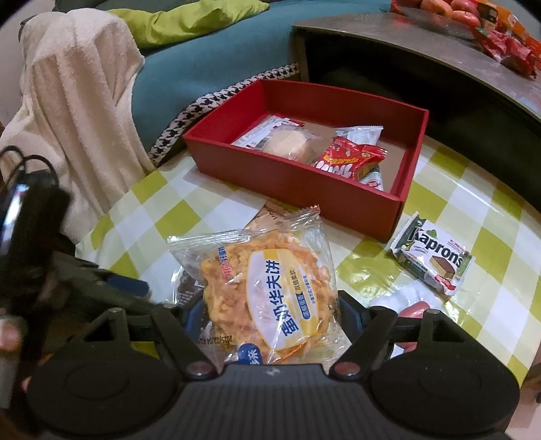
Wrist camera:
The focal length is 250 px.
In the actual world, the surface at x=206, y=39 is how far from the surface at x=222, y=199?
Answer: ~30.7cm
What's the camera depth reading for the surface at x=206, y=39?
Answer: ~33.9cm
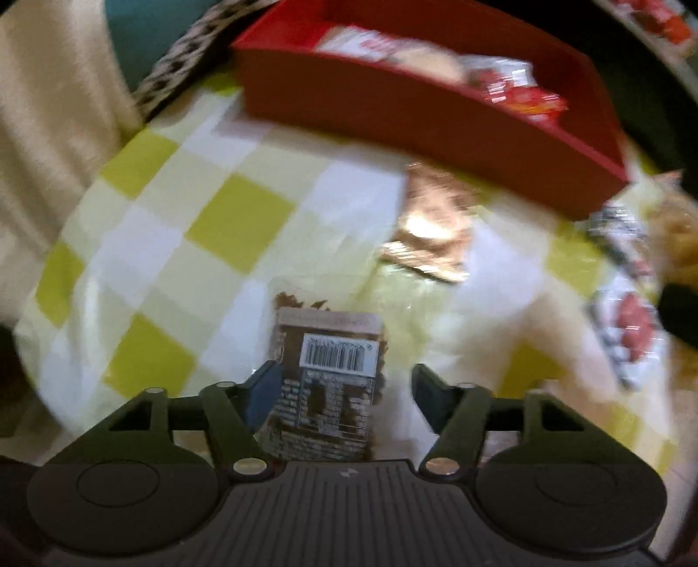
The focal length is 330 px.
In the actual world, the surface at x=390, y=455 is how far from the surface at x=501, y=293?
Answer: ~12.6cm
What's the camera depth reading for the surface at x=189, y=156?
Answer: ~20.5cm
